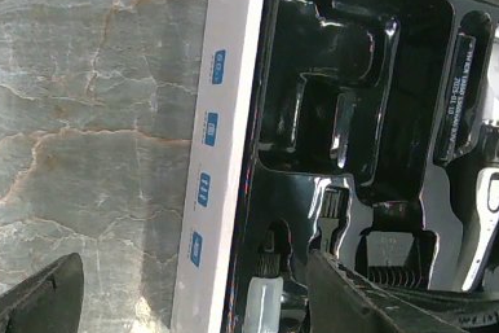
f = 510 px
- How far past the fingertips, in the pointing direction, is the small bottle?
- 3.6 centimeters forward.
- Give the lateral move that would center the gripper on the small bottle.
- For the small bottle: 3.3 centimeters to the right.
